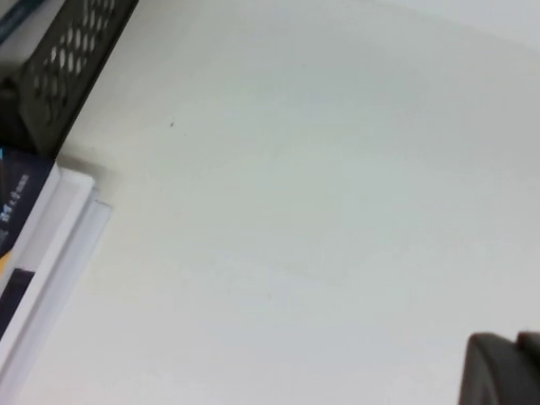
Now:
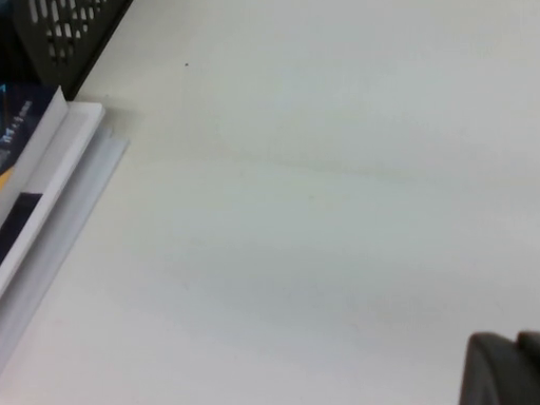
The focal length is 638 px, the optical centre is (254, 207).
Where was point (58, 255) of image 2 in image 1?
[46, 326]
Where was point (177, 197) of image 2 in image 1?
[155, 278]
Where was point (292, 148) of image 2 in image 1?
[261, 239]
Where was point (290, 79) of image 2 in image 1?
[266, 160]
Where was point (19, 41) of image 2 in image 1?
[22, 124]
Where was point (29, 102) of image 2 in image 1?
[25, 177]
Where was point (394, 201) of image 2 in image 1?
[340, 310]
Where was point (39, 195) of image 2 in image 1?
[32, 273]
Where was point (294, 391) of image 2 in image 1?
out of view
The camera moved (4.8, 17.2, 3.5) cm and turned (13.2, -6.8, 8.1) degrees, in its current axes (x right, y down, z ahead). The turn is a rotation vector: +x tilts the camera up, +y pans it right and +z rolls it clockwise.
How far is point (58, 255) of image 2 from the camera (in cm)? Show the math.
Same point in image 1: (46, 326)
Lens distortion: small
With the camera's turn undone = (46, 326) rotated by (-13.2, 6.8, -8.1) degrees = (145, 506)
Parallax in y = 506 − 255 = 251 px
Pixels from centre = 506 − 207 = 299 px
Depth = (focal length × move down − pixels from centre × move ahead) / parallax = (638 × 17.2 − 299 × 3.5) / 251 = (10973.6 − 1046.5) / 251 = 9927.1 / 251 = 39.6 cm
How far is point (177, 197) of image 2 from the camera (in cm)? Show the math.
Same point in image 1: (155, 278)
Lens distortion: small
With the camera's turn undone = (155, 278) rotated by (-13.2, 6.8, -8.1) degrees = (250, 440)
Parallax in y = 440 − 197 = 243 px
Pixels from centre = 440 − 207 = 233 px
Depth = (focal length × move down − pixels from centre × move ahead) / parallax = (638 × 17.2 − 233 × 3.5) / 243 = (10973.6 − 815.5) / 243 = 10158.1 / 243 = 41.8 cm
